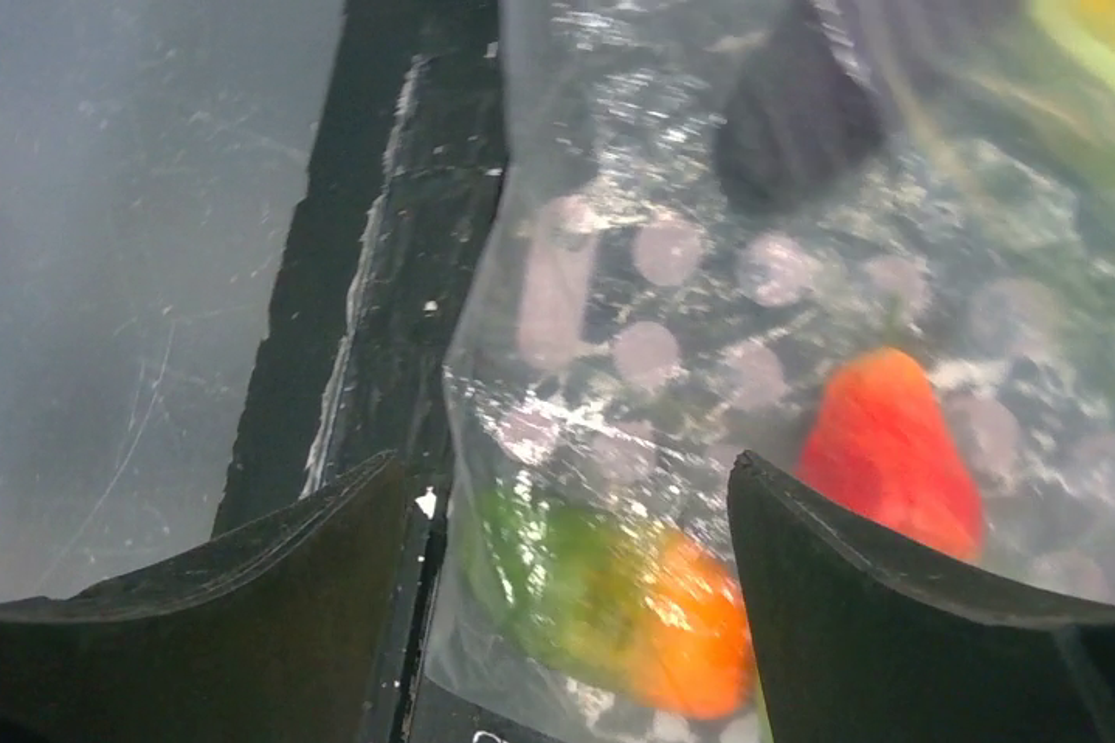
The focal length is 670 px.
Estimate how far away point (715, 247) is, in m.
0.30
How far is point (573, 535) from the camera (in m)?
0.29
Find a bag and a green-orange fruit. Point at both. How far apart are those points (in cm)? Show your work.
Bag: pixel (659, 311), depth ~ 30.2 cm
Green-orange fruit: pixel (611, 596), depth ~ 27.3 cm
Difference across the image ~ 12.1 cm
Depth difference = 30.2 - 27.3 = 2.9 cm
Distance = sqrt(difference across the image**2 + depth difference**2) = sqrt(12.1**2 + 2.9**2) = 12.4 cm
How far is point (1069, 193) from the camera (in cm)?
26.5
